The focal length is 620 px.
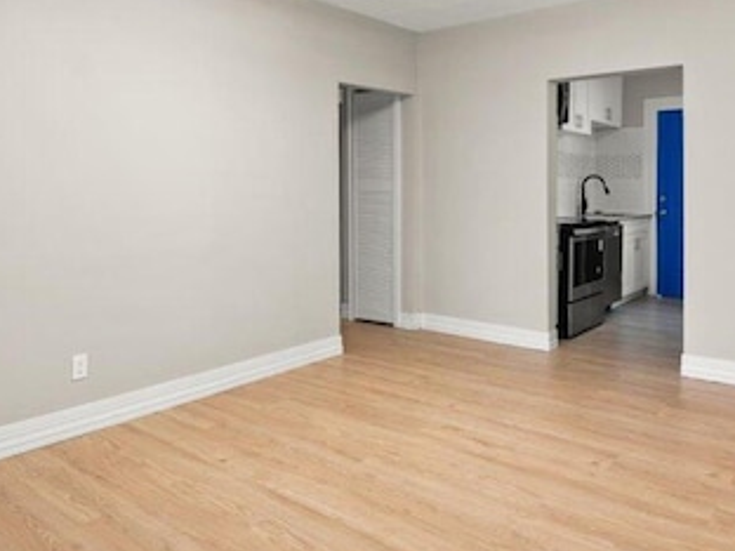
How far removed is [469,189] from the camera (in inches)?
200

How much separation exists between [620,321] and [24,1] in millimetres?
5157

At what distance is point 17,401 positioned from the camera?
3.16 meters

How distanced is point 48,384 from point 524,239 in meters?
3.31

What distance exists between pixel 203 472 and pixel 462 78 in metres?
3.60

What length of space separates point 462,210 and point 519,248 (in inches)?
23.7

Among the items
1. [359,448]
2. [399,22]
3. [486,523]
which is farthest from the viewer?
[399,22]

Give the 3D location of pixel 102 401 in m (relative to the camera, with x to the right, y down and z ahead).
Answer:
(-1.38, 0.63, 3.47)

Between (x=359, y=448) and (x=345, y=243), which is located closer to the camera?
(x=359, y=448)

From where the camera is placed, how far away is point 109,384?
11.5ft

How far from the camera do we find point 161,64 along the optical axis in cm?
349

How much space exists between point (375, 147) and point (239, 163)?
1888 millimetres

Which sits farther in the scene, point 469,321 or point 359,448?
point 469,321

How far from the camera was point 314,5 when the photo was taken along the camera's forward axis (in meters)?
4.32

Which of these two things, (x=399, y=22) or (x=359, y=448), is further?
(x=399, y=22)

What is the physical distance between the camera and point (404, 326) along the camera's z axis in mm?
5604

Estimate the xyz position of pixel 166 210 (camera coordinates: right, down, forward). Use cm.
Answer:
(-116, -40, 364)

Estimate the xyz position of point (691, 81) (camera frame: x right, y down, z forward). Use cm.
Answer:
(214, -129, 380)

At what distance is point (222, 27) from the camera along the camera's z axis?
3.76m

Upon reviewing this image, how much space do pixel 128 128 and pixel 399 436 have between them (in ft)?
7.20

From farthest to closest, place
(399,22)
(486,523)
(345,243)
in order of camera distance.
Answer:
(345,243) > (399,22) > (486,523)

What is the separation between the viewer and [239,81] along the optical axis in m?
3.91

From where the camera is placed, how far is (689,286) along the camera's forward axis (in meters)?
3.97
